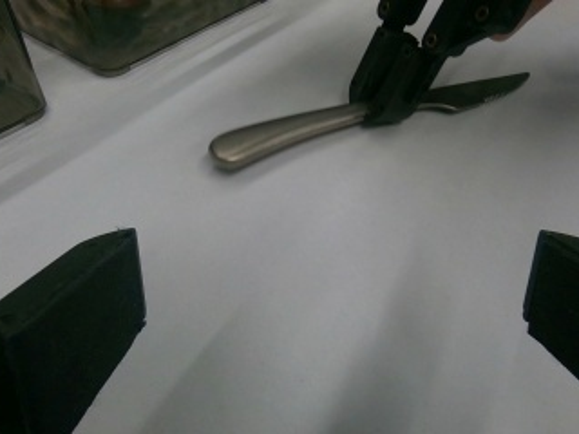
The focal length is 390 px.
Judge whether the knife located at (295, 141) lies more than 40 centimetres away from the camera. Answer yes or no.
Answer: no
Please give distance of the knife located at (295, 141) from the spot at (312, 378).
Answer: ~11 centimetres
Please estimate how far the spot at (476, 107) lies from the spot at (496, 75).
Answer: About 5 centimetres, straight-line.
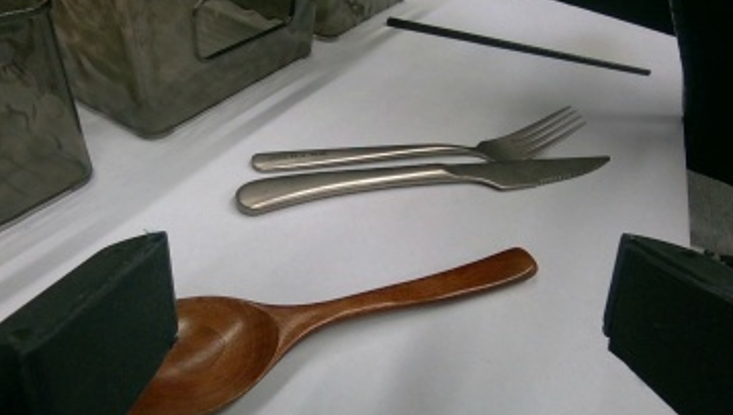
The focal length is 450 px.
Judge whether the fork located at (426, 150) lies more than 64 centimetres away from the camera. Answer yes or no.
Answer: no
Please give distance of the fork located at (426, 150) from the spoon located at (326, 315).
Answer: ~13 centimetres
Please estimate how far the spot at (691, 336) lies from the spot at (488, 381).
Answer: About 10 centimetres, straight-line.
